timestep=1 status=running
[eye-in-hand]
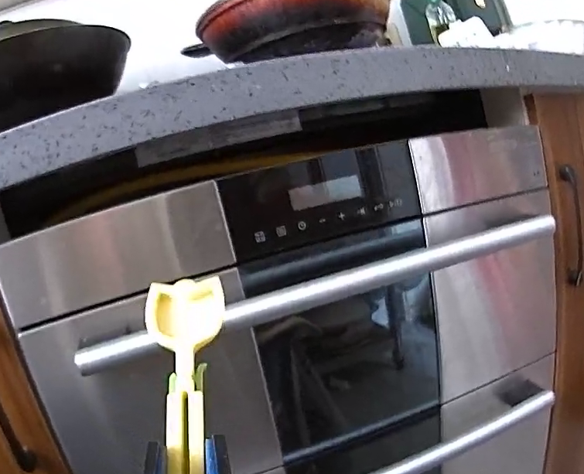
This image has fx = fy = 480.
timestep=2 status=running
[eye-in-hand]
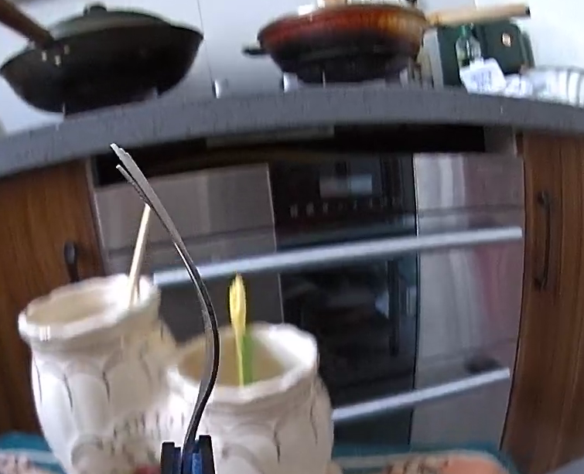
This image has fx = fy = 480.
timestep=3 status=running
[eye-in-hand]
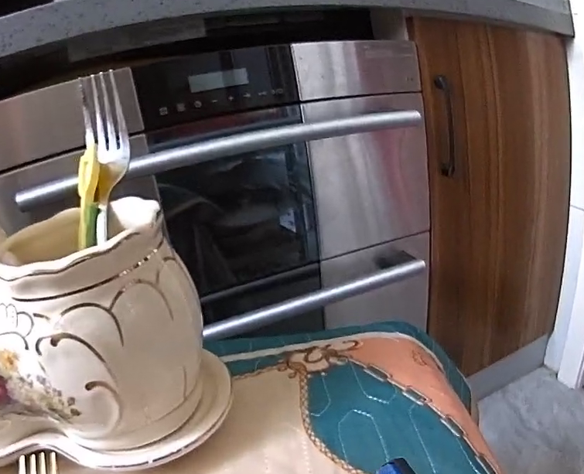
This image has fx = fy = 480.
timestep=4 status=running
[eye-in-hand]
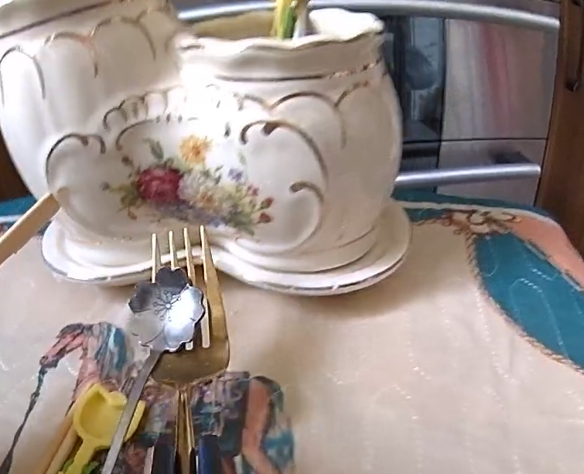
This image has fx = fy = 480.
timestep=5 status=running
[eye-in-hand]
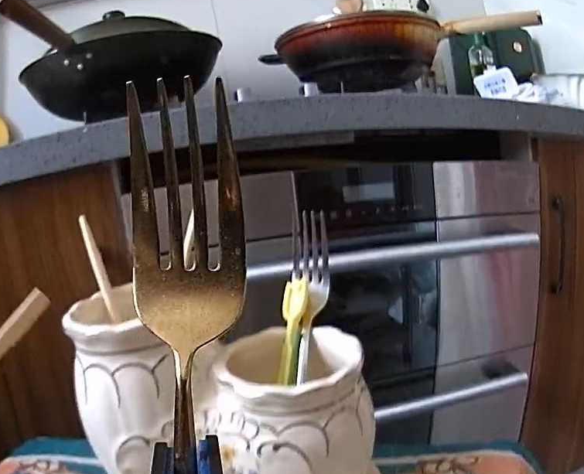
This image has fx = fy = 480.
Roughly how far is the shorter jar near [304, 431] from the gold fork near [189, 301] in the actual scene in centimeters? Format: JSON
{"answer_cm": 12}
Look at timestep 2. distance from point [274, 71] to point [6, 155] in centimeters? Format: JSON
{"answer_cm": 78}
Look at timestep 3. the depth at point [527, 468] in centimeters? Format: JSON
{"answer_cm": 77}
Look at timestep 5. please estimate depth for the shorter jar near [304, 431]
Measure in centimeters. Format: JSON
{"answer_cm": 22}
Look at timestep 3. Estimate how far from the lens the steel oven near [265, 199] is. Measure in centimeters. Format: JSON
{"answer_cm": 59}
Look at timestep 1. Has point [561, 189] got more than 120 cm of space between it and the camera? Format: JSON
{"answer": false}
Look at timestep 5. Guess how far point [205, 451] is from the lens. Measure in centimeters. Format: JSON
{"answer_cm": 10}
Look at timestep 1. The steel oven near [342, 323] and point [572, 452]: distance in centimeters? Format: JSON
{"answer_cm": 51}
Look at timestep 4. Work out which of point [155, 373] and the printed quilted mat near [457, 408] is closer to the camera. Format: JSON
{"answer": "point [155, 373]"}
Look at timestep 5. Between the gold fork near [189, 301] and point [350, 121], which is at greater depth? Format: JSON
{"answer": "point [350, 121]"}
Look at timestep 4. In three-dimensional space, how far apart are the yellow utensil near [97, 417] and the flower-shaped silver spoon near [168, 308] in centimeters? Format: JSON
{"answer_cm": 5}
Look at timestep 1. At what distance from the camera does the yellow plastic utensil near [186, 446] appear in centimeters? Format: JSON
{"answer_cm": 11}
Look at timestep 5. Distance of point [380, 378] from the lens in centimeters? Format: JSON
{"answer_cm": 64}
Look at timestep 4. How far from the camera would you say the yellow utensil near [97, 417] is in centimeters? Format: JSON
{"answer_cm": 16}
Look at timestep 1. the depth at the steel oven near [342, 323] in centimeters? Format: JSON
{"answer_cm": 45}
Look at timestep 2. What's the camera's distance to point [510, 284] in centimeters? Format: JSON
{"answer_cm": 68}
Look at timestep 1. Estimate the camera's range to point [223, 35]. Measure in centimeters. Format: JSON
{"answer_cm": 67}
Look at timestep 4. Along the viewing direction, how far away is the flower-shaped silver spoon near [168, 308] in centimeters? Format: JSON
{"answer_cm": 15}
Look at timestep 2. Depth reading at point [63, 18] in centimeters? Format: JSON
{"answer_cm": 95}
